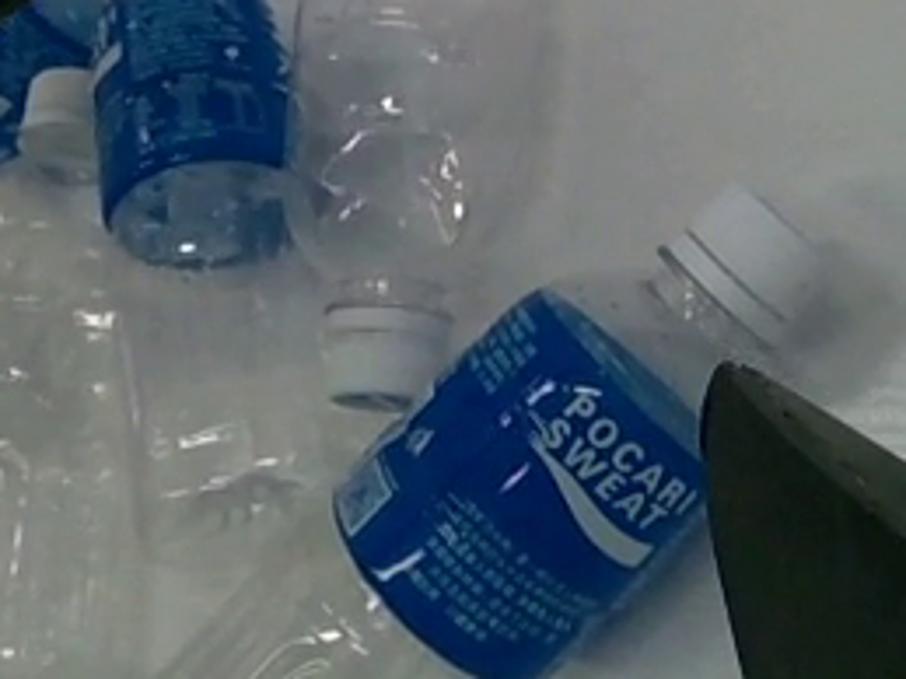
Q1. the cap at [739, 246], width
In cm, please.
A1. Looks like 3.0 centimetres.

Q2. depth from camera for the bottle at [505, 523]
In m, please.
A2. 0.283 metres.

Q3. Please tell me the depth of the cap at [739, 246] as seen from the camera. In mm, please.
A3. Estimated at 300 millimetres.

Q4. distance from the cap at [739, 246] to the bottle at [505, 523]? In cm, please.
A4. approx 7.9 centimetres

